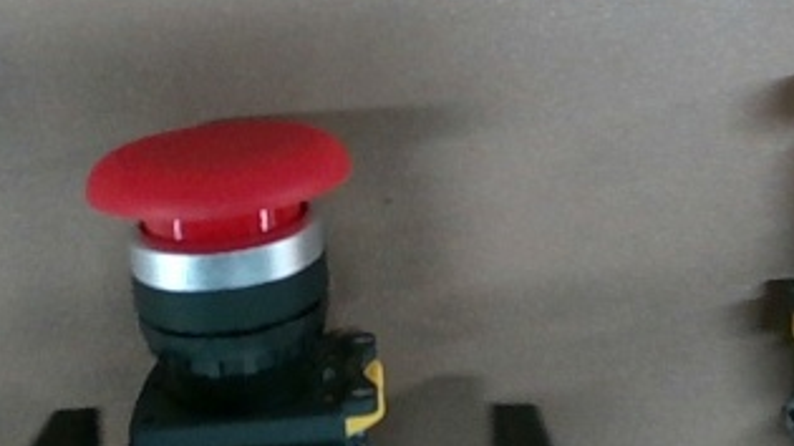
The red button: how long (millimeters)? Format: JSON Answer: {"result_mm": 39}
